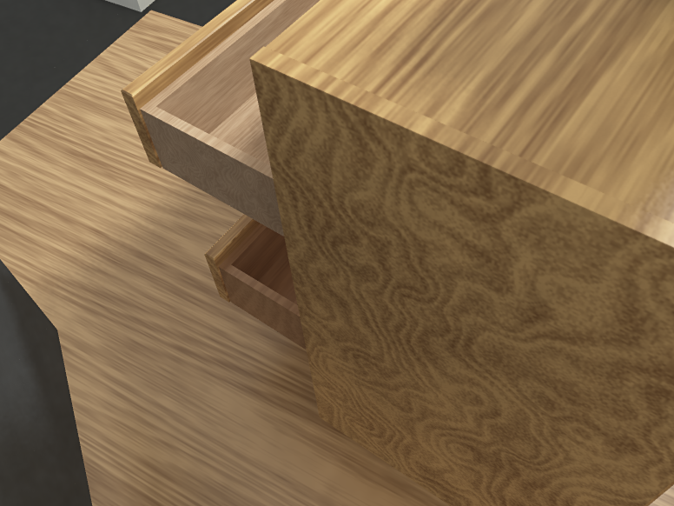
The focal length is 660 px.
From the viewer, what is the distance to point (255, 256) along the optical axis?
62.8 centimetres

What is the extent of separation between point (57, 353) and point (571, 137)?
1.663 feet

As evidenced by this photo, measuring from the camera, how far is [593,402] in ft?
1.124

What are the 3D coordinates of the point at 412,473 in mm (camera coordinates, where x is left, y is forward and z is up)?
(-70, 618, -205)

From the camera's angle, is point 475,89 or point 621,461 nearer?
point 475,89

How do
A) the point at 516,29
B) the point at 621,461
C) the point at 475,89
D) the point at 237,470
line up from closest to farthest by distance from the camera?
the point at 475,89 < the point at 516,29 < the point at 621,461 < the point at 237,470

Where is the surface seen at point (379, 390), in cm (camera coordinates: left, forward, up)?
(-3.3, 51.8, -10.8)

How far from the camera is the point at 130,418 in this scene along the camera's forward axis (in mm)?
684

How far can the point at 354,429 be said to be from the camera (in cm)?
62.9

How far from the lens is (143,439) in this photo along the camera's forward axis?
670 millimetres

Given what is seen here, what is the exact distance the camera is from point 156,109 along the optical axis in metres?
0.464

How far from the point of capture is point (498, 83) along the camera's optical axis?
29.4 cm

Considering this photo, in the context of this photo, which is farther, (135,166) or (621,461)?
(135,166)

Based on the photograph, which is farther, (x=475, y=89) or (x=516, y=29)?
(x=516, y=29)

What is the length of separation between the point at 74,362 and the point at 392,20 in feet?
1.841

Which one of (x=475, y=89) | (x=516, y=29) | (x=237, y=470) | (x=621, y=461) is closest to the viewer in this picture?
(x=475, y=89)

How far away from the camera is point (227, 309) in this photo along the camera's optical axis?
0.755 m

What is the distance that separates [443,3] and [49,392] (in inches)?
16.81

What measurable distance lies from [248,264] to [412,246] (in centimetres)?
30.7

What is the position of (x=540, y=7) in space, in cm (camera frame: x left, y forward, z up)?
(-10.0, 32.5, 12.1)

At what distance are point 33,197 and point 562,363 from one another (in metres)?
0.754

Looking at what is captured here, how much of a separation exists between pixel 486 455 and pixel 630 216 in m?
0.281

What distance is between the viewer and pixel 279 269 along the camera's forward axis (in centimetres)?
66.1
